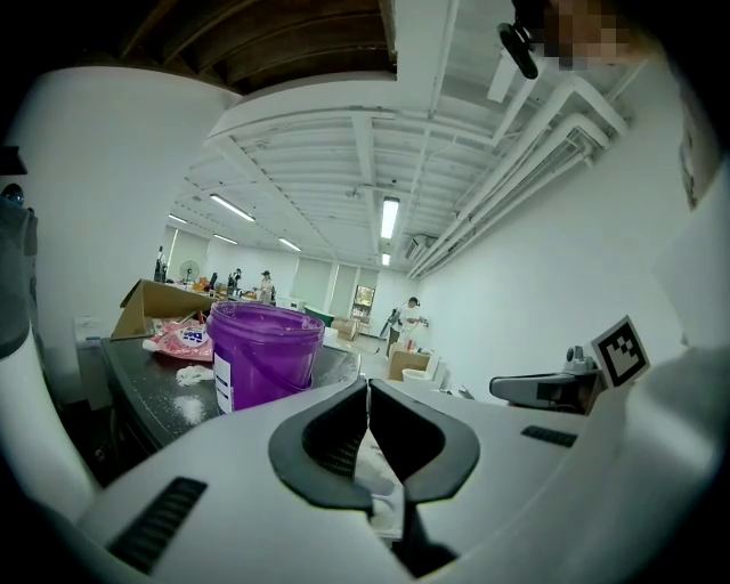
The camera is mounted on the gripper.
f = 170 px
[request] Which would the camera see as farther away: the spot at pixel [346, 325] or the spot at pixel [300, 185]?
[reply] The spot at pixel [346, 325].
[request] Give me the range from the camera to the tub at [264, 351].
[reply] 0.5 feet.
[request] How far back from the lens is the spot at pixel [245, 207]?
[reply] 10.2 feet.
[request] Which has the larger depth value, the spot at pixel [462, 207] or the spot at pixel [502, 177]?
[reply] The spot at pixel [462, 207].
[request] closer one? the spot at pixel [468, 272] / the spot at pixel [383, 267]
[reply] The spot at pixel [468, 272].
